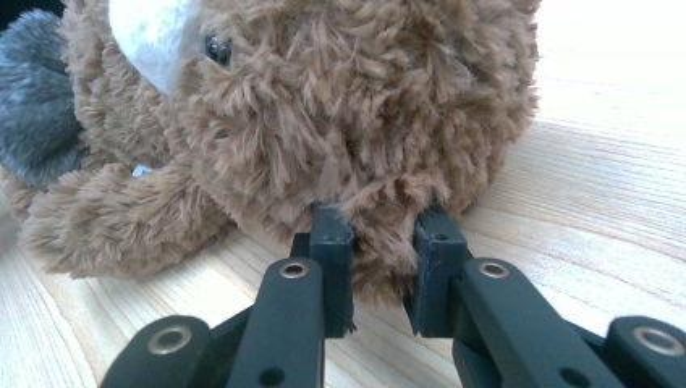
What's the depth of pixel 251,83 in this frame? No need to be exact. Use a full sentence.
Measured from the camera, pixel 251,83 is 0.08 m away.
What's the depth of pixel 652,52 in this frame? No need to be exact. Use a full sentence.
Measured from the camera, pixel 652,52 is 0.16 m away.
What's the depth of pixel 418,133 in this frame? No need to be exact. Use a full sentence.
Measured from the camera, pixel 418,133 is 0.08 m away.
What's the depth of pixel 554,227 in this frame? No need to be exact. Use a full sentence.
Measured from the camera, pixel 554,227 is 0.12 m away.
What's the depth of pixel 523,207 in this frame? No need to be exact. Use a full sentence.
Measured from the camera, pixel 523,207 is 0.13 m away.
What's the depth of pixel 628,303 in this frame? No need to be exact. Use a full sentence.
Measured from the camera, pixel 628,303 is 0.10 m away.
